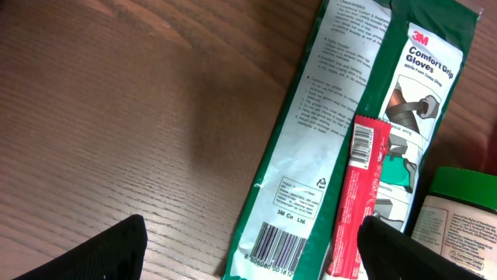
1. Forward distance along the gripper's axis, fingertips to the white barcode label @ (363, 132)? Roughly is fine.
Looks like 11 cm.
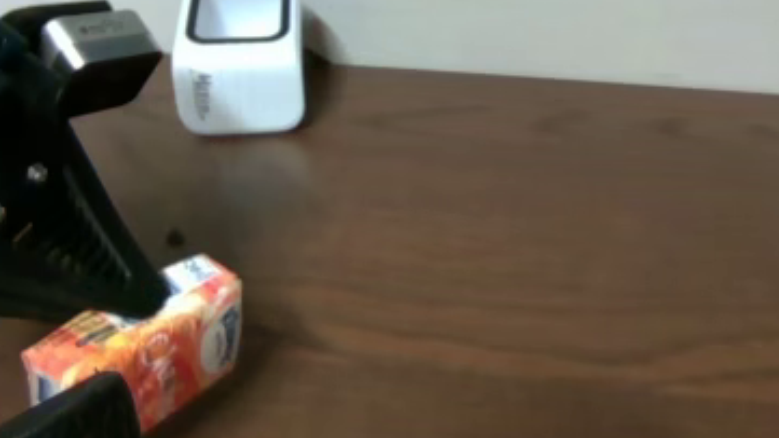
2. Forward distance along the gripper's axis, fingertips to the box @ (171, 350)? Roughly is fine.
Looks like 13 cm.
